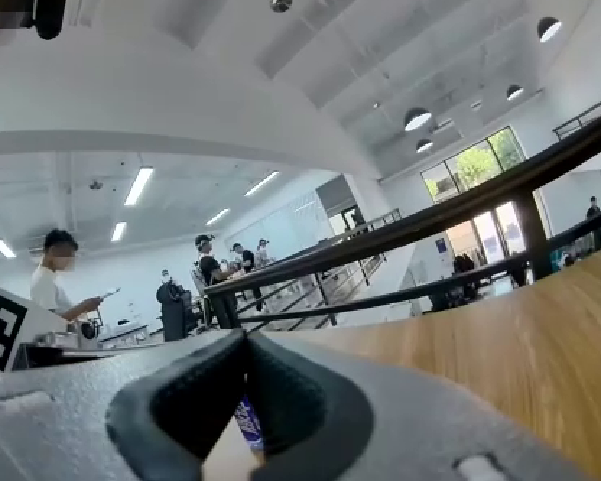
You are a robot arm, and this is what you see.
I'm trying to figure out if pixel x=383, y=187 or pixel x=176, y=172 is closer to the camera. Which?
pixel x=176, y=172

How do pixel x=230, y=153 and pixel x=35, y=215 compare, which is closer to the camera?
pixel x=230, y=153

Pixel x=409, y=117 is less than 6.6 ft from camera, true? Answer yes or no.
no

